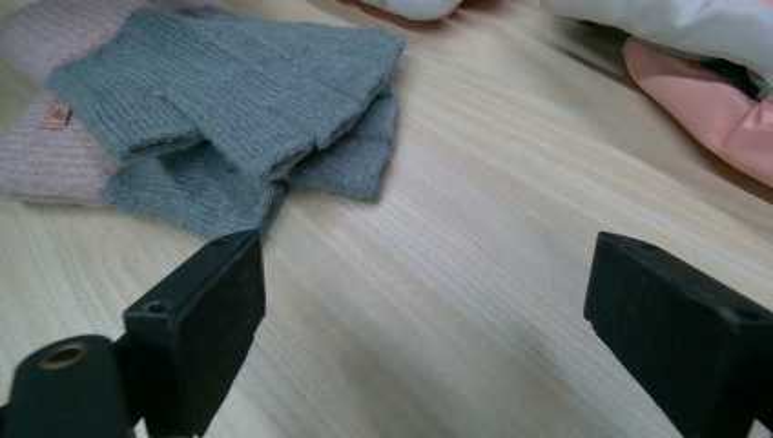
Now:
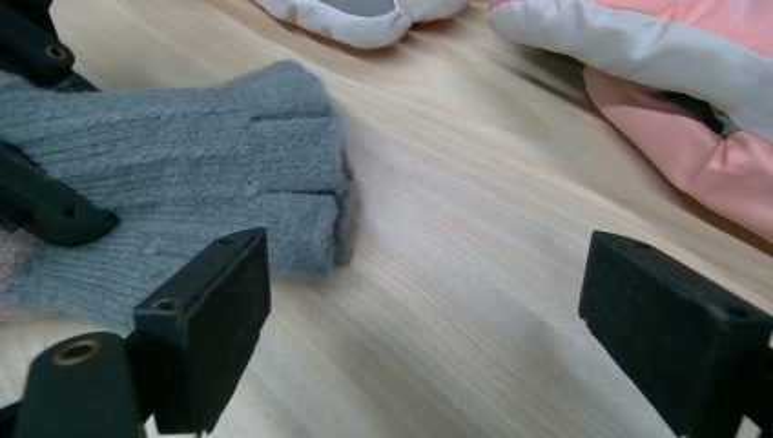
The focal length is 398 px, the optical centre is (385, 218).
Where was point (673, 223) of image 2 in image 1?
[704, 185]
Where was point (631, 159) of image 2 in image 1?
[665, 128]
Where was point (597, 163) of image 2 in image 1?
[632, 130]
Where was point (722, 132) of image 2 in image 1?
[757, 96]
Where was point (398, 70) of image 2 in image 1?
[446, 42]
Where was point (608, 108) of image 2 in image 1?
[646, 79]
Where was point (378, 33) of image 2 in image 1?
[432, 6]
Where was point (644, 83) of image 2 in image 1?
[686, 49]
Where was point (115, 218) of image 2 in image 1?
moved
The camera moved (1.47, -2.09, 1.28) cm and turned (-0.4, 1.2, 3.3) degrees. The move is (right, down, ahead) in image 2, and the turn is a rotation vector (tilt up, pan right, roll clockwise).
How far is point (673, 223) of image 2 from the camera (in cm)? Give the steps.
Same point in image 1: (704, 185)
Lens distortion: small
Without the rotation = (704, 185) rotated by (0.4, -1.2, -3.3) degrees = (688, 165)
Parallax in y = 165 - 223 = -58 px
Pixels from centre = 165 - 218 = -53 px
Depth = (focal length * move down - pixels from centre * move ahead) / parallax = (398 * (-2.09) - (-53) * 1.28) / (-58) = (-831.82 - (-67.84)) / (-58) = -763.98 / (-58) = 13.2 cm
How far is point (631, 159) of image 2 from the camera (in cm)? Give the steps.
Same point in image 1: (665, 128)
Lens distortion: small
Without the rotation = (665, 128) rotated by (0.4, -1.2, -3.3) degrees = (648, 111)
Parallax in y = 111 - 159 = -48 px
Pixels from centre = 111 - 218 = -107 px
Depth = (focal length * move down - pixels from centre * move ahead) / parallax = (398 * (-2.09) - (-107) * 1.28) / (-48) = (-831.82 - (-136.96)) / (-48) = -694.86 / (-48) = 14.5 cm
